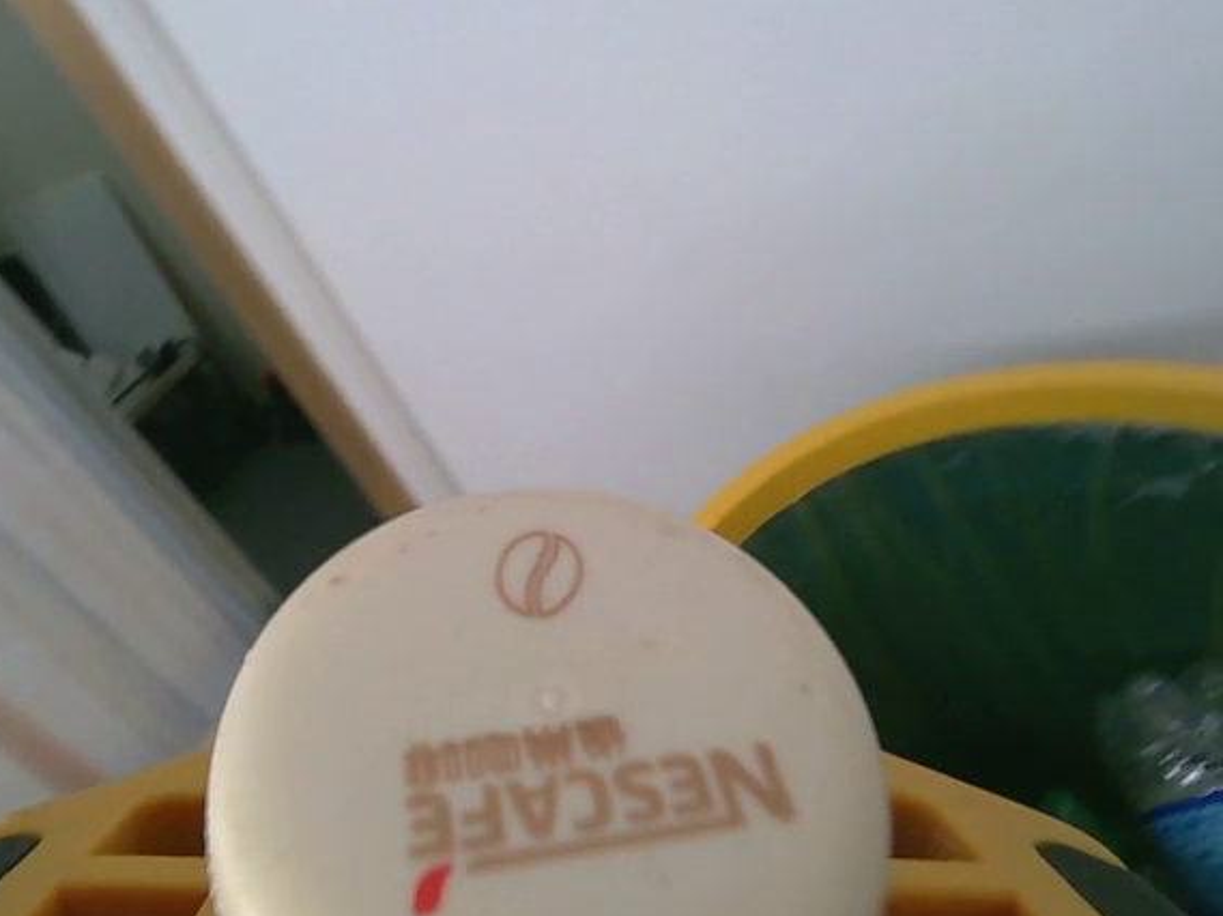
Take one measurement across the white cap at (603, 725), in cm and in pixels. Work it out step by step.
Physical span ≈ 4.7 cm
Endpoints: (222, 725), (871, 725)
Span in pixels = 871 - 222 = 649 px
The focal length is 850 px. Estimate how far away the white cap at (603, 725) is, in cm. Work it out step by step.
Depth = focal length · physical span / span in pixels = 850 · 4.7 / 649 = 6.2 cm
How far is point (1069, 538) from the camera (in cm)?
34.0
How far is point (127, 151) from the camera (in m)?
0.69
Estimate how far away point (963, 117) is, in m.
0.44
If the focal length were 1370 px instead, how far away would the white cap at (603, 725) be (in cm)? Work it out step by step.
Depth = focal length · physical span / span in pixels = 1370 · 4.7 / 649 = 9.9 cm
